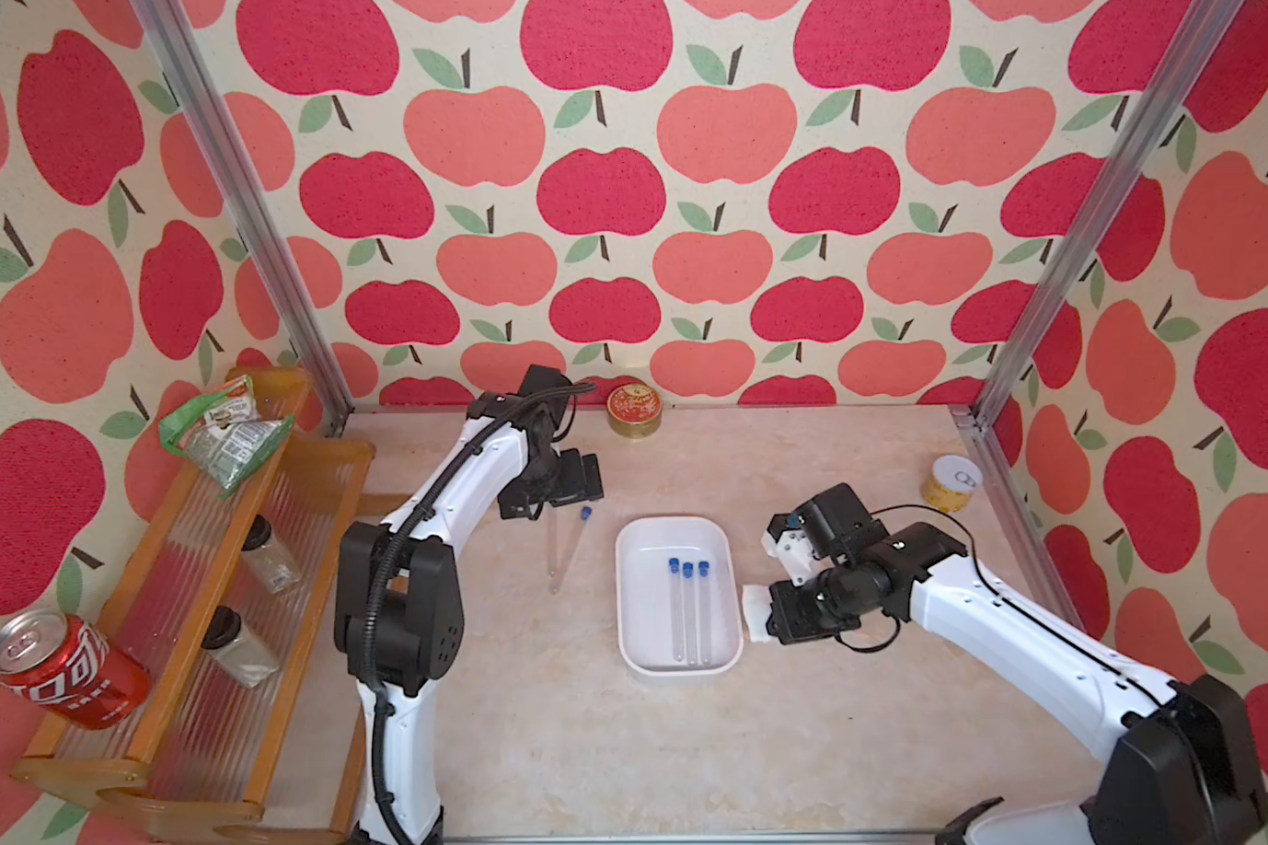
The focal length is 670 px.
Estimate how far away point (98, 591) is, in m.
0.679
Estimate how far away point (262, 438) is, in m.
0.755
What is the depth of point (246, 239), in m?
0.968
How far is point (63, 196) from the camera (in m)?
0.649
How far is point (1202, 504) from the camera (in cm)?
79.6
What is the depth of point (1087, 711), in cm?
46.1
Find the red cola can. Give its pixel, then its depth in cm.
(53, 660), 50.9 cm
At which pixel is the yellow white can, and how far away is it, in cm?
(949, 485), 105.1 cm
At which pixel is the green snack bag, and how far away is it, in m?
(223, 434), 0.741 m
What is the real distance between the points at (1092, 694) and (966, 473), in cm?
65.7
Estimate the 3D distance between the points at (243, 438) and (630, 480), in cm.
58.1
